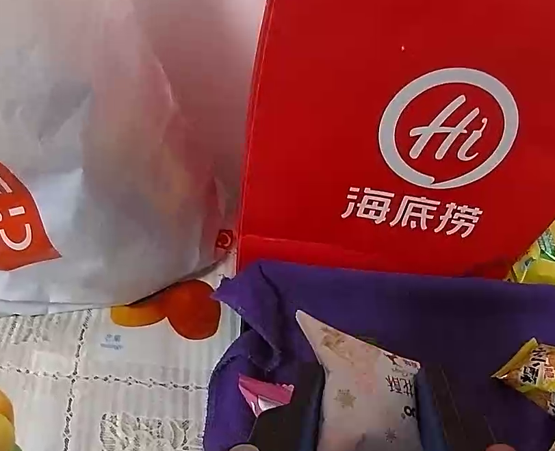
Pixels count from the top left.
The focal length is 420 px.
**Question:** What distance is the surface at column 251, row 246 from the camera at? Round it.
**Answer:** 29cm.

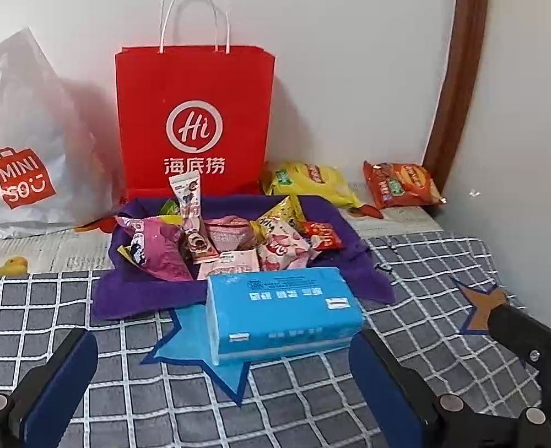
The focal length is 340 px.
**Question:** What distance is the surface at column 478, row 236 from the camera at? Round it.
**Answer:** 68cm.

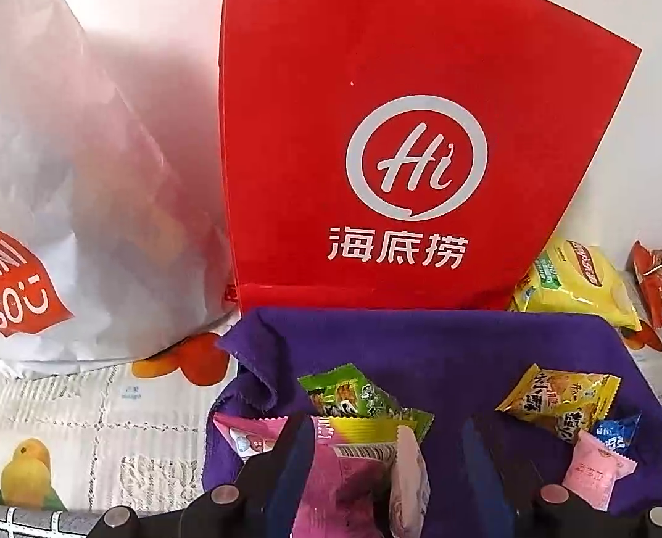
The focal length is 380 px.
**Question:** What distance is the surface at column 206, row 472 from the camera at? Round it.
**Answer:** 18cm.

